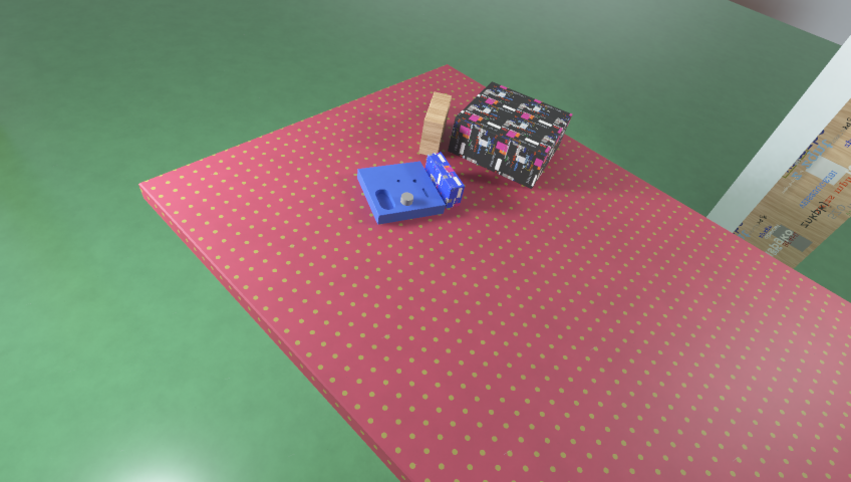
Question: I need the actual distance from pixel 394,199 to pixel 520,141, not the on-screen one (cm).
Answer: 21.8

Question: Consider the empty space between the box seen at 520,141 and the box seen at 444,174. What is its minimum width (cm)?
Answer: 5.9

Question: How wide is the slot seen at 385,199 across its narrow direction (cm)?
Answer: 2.2

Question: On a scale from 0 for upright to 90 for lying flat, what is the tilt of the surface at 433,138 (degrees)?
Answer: 0

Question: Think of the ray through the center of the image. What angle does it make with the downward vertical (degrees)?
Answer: 44

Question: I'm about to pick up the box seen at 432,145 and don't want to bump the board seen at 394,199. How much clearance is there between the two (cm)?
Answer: 4.0

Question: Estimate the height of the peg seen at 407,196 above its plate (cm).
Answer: 1.0

